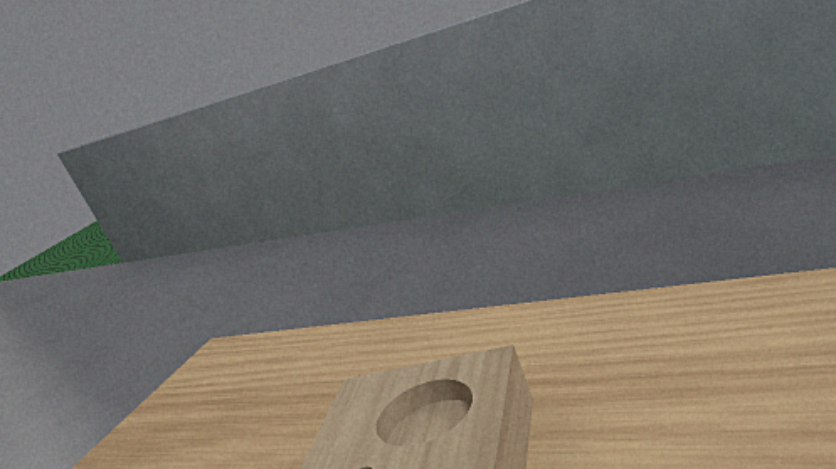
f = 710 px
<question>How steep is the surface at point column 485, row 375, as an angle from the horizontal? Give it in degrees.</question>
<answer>0</answer>
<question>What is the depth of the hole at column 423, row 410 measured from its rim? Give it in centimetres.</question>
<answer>1.0</answer>
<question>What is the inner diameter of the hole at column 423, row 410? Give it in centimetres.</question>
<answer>3.9</answer>
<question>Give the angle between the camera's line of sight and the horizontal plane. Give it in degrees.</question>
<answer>19</answer>
